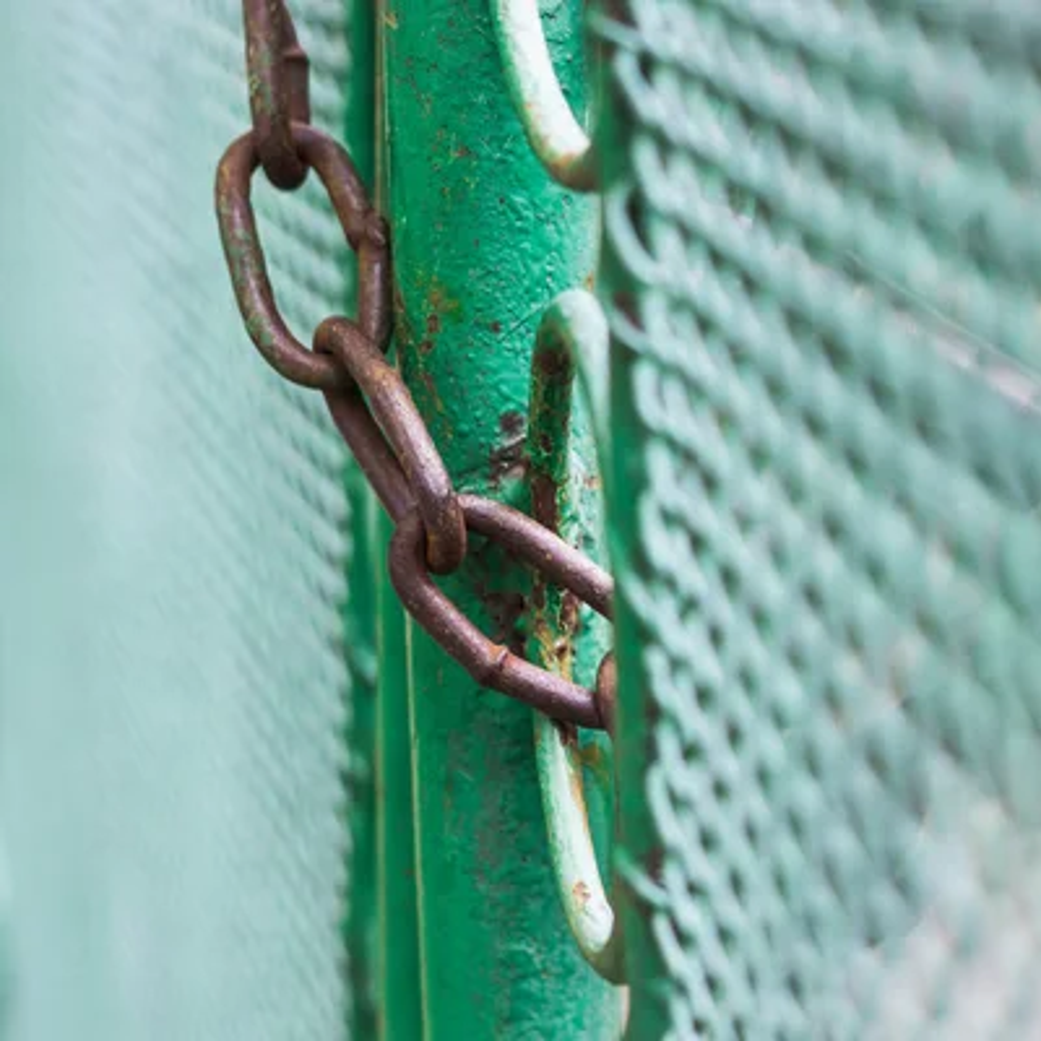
I need the length of the chain loop at 258,277.
A) 4 centimeters
B) 2 centimeters
=> A
Across, is the chain loop at 258,277 bigger than 6 centimeters?
A) No
B) Yes
=> A
Range to the chain loop at 258,277?
A) 167 centimeters
B) 84 centimeters
C) 42 centimeters
D) 21 centimeters
=> C
